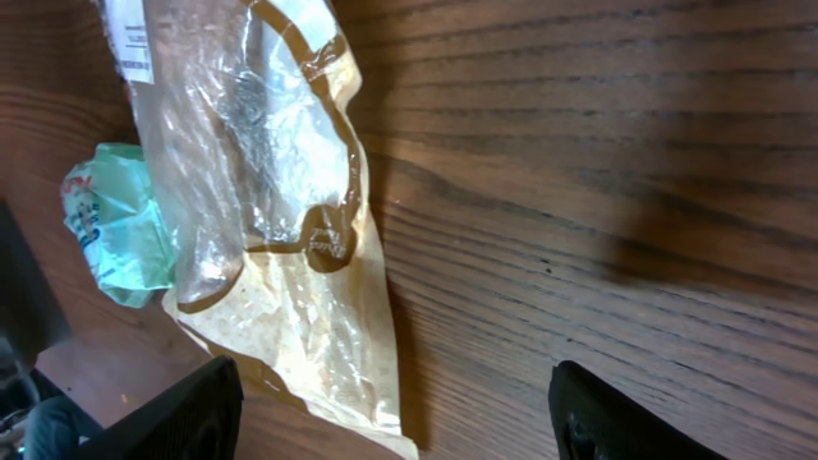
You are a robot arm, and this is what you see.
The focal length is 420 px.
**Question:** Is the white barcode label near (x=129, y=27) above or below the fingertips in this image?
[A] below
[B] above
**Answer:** B

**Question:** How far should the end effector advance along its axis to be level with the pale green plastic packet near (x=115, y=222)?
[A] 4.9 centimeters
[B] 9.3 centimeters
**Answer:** B

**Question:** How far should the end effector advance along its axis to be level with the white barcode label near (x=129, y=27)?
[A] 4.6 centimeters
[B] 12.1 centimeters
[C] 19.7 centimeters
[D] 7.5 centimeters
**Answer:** D

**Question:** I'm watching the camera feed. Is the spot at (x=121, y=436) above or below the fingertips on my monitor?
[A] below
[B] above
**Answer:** A

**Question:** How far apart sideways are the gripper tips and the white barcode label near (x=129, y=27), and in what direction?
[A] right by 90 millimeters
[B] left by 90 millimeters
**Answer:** B

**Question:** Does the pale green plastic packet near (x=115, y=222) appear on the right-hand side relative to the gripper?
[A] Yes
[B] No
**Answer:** B

